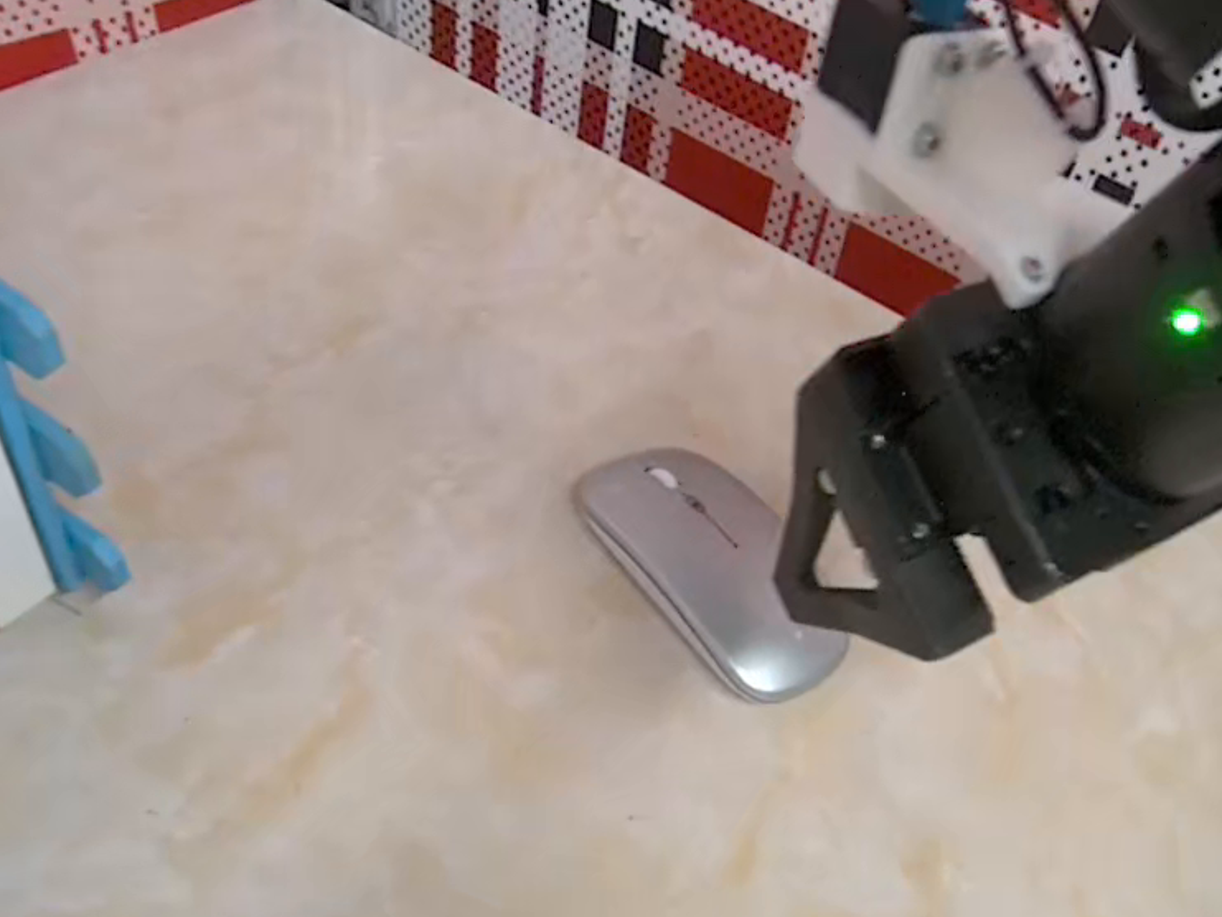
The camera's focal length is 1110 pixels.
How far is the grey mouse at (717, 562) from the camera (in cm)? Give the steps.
Actual span ≈ 10.5 cm
Opposite edges: (627, 456), (820, 682)
Span in the image = √((820 − 627)² + (682 − 456)²) = 297 px
Distance from the camera = focal length × actual span / span in the image = 1110 × 10.5 / 297 = 39.2 cm
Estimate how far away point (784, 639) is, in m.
0.372
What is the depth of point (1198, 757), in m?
0.404
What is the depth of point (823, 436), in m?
0.257
